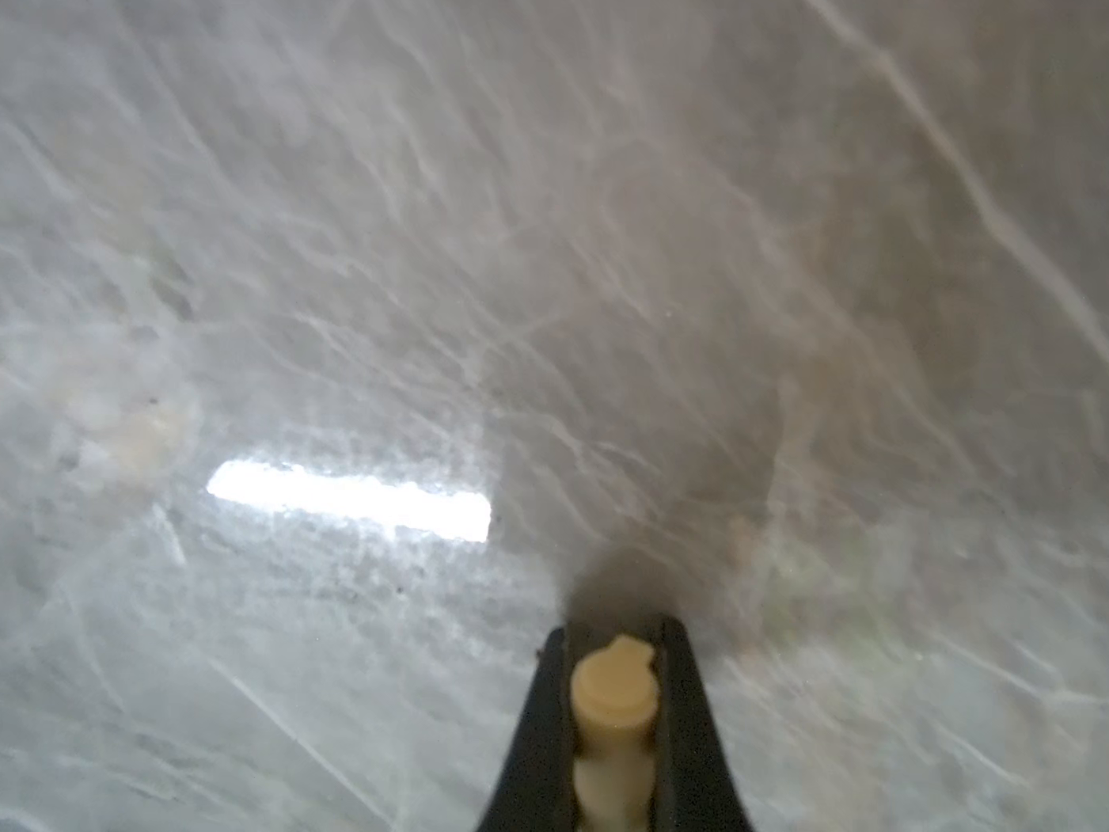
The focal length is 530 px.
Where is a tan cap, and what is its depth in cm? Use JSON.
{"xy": [612, 675], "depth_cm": 7.8}
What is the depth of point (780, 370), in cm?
8.0
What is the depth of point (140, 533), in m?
0.095
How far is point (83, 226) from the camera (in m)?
0.078
